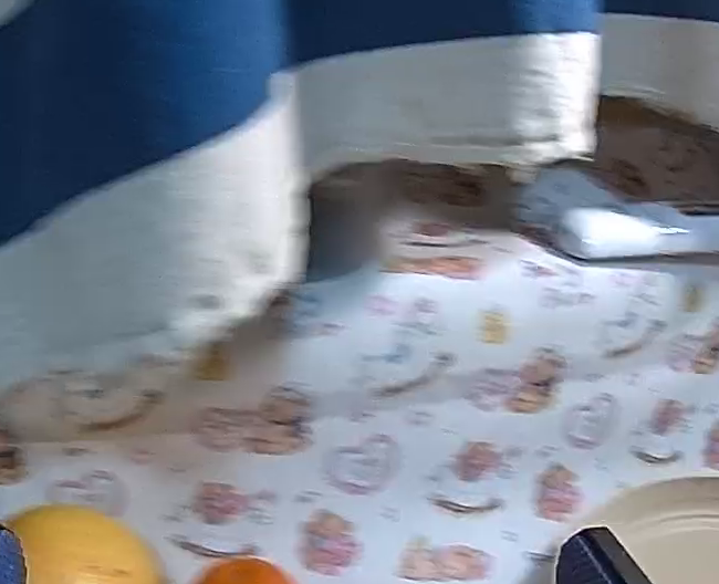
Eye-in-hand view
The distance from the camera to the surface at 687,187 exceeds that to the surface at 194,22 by 30 centimeters.
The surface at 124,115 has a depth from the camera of 16 centimeters.
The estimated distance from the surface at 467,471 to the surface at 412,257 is 11 centimeters.
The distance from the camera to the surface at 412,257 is 33 centimeters.
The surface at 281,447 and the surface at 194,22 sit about 21 centimeters from each other.
